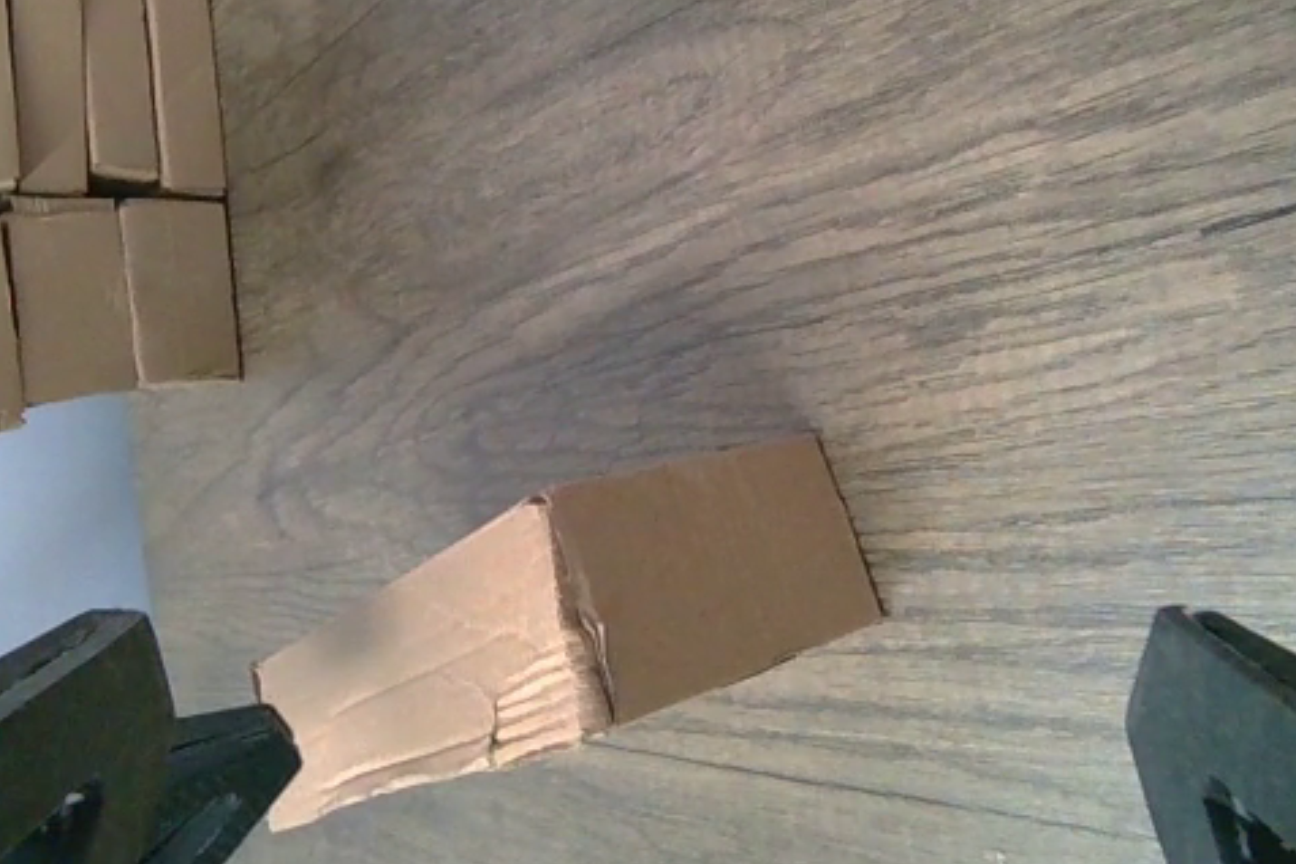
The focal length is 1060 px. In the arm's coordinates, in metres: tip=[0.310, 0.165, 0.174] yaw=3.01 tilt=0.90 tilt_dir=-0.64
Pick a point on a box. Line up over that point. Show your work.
Box: at (623, 593)
Going straight down, the gripper lands at: (1270, 449)
Gap right in the image ~ -0.096 m
Gap up in the image ~ -0.035 m
Image right, in the arm's axes = (cos(yaw), sin(yaw)) = (cos(3.01), sin(3.01)) = (-0.991, 0.131)
Image up, in the arm's axes = (-sin(yaw), cos(yaw)) = (-0.131, -0.991)
Move = gap right * image right + gap up * image up = -0.096 * (-0.991, 0.131) + (-0.035) * (-0.131, -0.991) = (0.100, 0.022) m
Target = tip + move = (0.310, 0.165) + (0.100, 0.022) = (0.410, 0.187) m
Length of the move = sqrt(0.100**2 + 0.022**2) = 0.102 m
Already lined up (within 0.02 m)? 0.102 >= 0.02, so no
